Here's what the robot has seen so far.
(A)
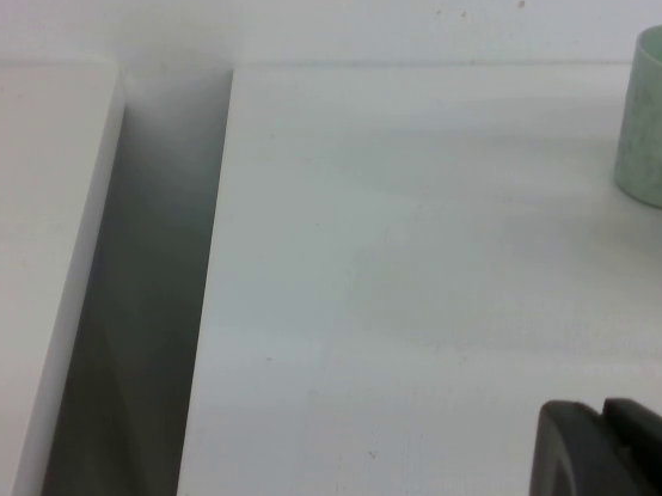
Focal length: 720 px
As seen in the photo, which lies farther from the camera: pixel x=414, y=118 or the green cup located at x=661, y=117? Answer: pixel x=414, y=118
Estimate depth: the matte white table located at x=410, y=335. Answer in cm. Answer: 35.2 centimeters
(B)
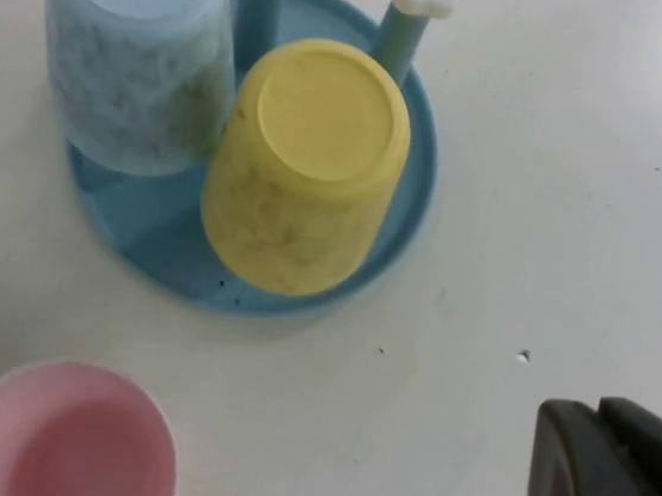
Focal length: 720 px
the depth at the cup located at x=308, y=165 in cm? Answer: 24.2 centimeters
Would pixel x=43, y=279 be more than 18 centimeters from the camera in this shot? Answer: yes
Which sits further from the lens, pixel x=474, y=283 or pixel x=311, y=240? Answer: pixel x=474, y=283
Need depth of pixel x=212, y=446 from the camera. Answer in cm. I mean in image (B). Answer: 34.7 centimeters
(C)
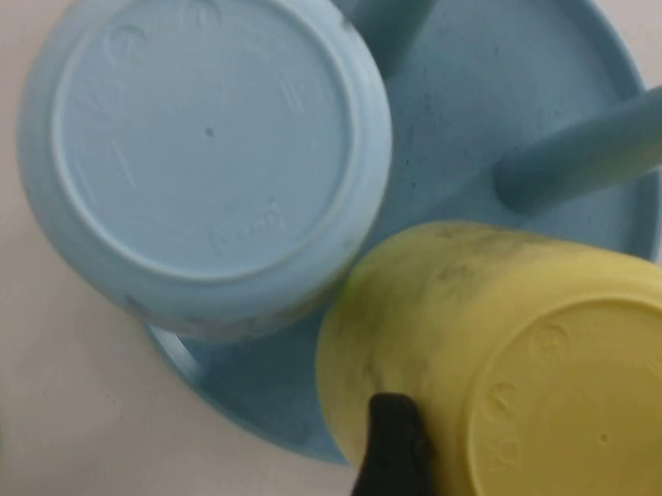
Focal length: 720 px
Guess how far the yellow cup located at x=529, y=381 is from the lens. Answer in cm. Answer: 11.1 centimeters
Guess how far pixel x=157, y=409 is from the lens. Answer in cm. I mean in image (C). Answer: 26.7 centimeters
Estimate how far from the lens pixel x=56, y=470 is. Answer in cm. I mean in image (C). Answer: 26.3 centimeters
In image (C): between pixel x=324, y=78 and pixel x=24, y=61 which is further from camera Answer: pixel x=24, y=61
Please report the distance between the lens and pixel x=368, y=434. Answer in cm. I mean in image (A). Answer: 30.5 centimeters
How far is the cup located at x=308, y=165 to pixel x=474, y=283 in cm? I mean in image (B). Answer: 18.7 centimeters
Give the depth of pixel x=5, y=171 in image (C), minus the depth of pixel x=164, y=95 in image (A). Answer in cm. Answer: -34.1 centimeters
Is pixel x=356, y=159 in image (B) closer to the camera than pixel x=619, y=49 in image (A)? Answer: yes
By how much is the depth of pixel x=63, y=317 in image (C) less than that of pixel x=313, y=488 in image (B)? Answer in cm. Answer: 8.2 centimeters
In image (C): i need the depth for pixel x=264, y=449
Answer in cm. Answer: 26.9 centimeters
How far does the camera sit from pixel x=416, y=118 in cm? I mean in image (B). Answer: 42.1 centimeters
